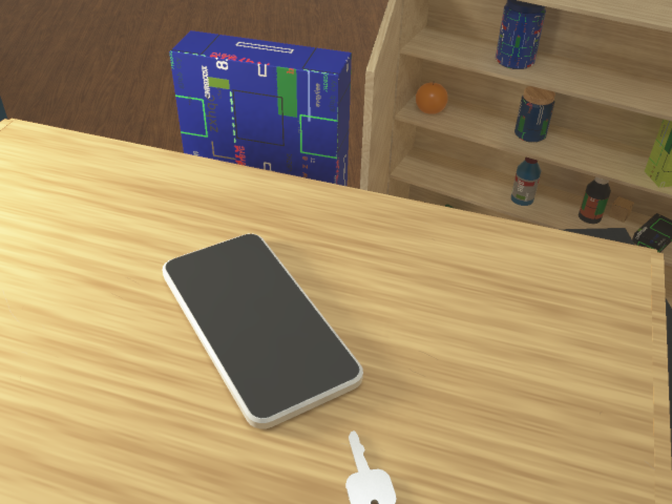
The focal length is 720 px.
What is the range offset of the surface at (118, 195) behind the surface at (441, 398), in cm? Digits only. 13.3
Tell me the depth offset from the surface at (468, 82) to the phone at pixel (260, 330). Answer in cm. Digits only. -131.8
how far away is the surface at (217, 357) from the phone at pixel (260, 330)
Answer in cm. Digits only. 3.1
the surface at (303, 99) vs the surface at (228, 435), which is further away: surface at (303, 99)
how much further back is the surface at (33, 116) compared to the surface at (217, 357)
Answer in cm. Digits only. 227.0
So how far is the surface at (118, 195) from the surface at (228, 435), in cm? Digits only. 23.0
